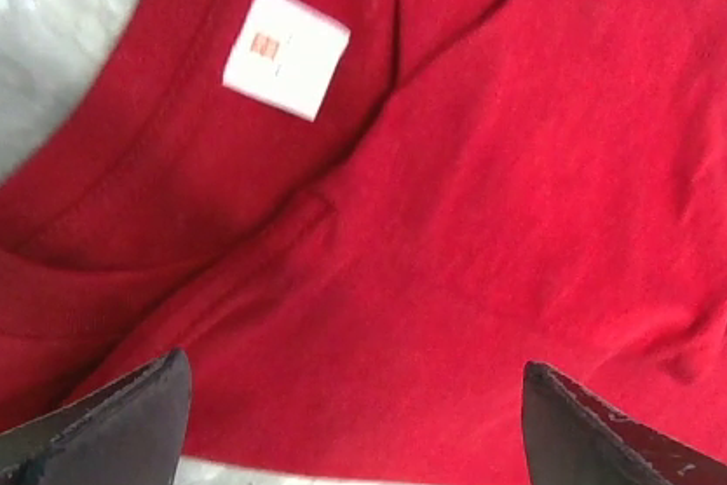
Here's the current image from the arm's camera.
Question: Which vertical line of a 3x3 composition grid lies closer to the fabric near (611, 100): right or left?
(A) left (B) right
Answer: (B) right

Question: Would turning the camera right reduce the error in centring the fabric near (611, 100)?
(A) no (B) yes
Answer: (B) yes

